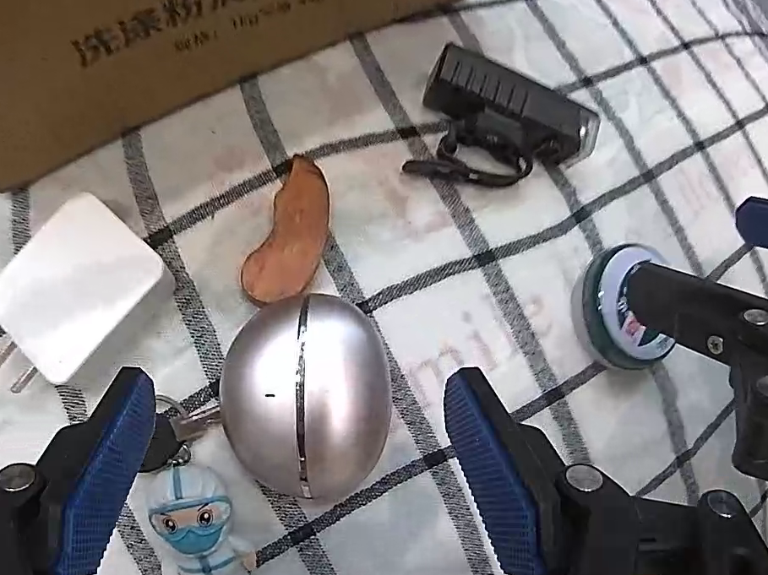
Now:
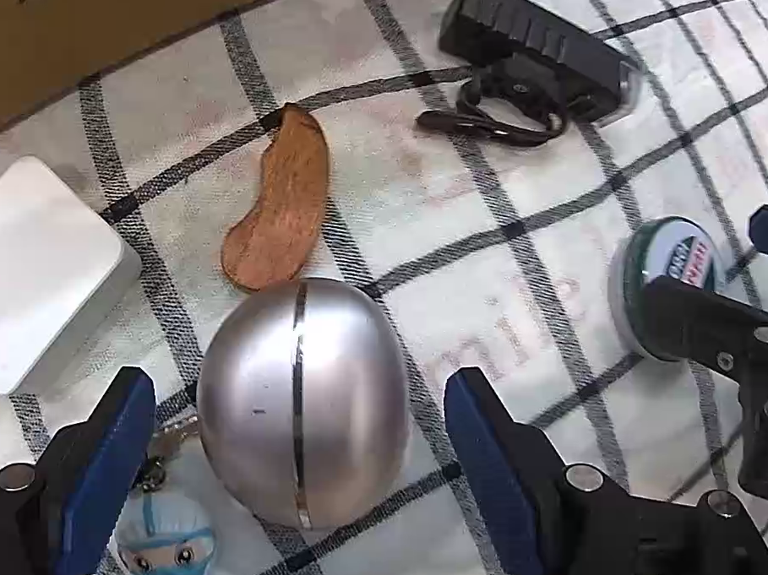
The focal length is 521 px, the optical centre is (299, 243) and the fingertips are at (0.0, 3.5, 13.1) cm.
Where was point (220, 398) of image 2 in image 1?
[238, 393]
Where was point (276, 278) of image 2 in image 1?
[286, 294]
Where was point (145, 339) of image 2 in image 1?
[178, 344]
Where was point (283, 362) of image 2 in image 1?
[288, 363]
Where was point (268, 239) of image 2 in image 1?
[279, 263]
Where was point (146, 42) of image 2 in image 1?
[181, 99]
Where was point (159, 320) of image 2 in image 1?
[188, 329]
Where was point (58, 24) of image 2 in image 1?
[110, 85]
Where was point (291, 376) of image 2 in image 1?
[295, 375]
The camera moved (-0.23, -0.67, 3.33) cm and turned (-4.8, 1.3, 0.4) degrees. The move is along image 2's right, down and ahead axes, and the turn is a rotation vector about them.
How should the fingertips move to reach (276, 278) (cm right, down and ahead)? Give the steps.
Match in image 1: (286, 294)
Lens distortion: small
With the camera's turn undone = (286, 294) rotated by (4.8, -1.3, -0.4) degrees = (274, 250)
Parallax in y = 250 - 278 = -28 px
Pixels from centre = 250 - 243 = 7 px
Depth = (focal length * move down - pixels from centre * move ahead) / parallax = (521 * (-0.67) - 7 * 3.33) / (-28) = (-349.07 - 23.31) / (-28) = -372.38 / (-28) = 13.3 cm
Right of the camera = (x - centre x) * depth / focal length = (276 - 299) * 13.3 / 521 = -0.6 cm
Down from the camera = (y - centre y) * depth / focal length = (278 - 243) * 13.3 / 521 = 0.9 cm
From the fingertips = (right, down, depth) - fingertips = (-0.6, 0.9, 13.3) - (0.0, 3.5, 13.1) = (-0.6, -2.6, 0.2) cm
Between the fingers? no
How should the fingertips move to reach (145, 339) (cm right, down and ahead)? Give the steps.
Match in image 1: (178, 344)
Lens distortion: small
With the camera's turn undone = (178, 344) rotated by (4.8, -1.3, -0.4) degrees = (168, 301)
Parallax in y = 301 - 339 = -38 px
Pixels from centre = 301 - 243 = 58 px
Depth = (focal length * move down - pixels from centre * move ahead) / parallax = (521 * (-0.67) - 58 * 3.33) / (-38) = (-349.07 - 193.14) / (-38) = -542.21 / (-38) = 14.3 cm
Right of the camera ≈ -4.4 cm
Down from the camera ≈ 2.8 cm
From the fingertips = (right, down, depth) - fingertips = (-4.4, 2.8, 14.3) - (0.0, 3.5, 13.1) = (-4.4, -0.7, 1.2) cm
Between the fingers? maybe
